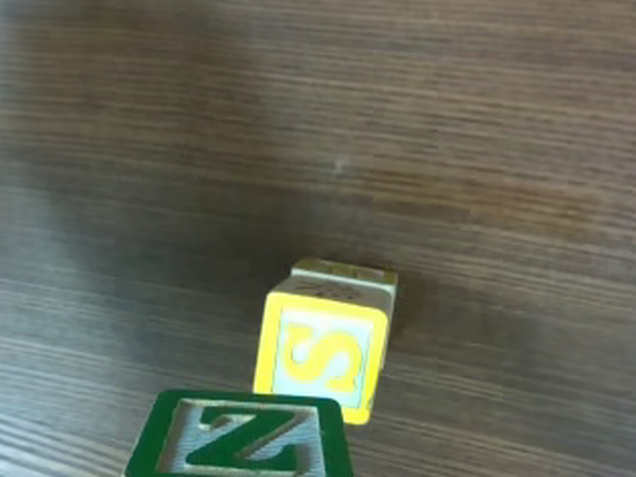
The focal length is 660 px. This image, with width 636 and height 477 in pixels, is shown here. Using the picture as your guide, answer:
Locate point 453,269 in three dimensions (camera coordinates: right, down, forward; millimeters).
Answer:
(48, 12, 243)

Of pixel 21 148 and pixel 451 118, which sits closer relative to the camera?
pixel 451 118

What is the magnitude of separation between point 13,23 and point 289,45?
115mm

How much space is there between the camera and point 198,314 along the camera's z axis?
257 millimetres

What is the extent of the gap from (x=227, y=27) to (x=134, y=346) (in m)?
0.13

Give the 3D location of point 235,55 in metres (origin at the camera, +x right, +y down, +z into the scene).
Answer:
(-0.032, -0.068, 0.247)

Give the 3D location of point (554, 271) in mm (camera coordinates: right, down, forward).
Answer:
(81, 12, 239)

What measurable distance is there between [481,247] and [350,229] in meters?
0.05

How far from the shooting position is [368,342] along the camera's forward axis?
6.26 inches

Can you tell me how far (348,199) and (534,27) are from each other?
0.08 m

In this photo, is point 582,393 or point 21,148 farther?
point 21,148

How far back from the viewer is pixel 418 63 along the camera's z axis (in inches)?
9.41

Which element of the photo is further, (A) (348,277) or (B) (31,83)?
(B) (31,83)

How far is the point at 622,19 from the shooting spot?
0.754 ft

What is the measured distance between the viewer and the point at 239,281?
10.00 inches

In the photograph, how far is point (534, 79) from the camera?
0.23 meters

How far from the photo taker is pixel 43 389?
0.885 ft

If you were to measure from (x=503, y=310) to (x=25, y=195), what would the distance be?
0.19 meters

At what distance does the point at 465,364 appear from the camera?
0.24 metres

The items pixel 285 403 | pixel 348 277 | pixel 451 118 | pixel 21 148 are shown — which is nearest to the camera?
pixel 285 403

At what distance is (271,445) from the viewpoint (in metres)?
0.09

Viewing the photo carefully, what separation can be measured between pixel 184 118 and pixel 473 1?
4.33 inches

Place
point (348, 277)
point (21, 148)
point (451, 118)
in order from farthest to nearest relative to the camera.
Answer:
point (21, 148) > point (451, 118) > point (348, 277)
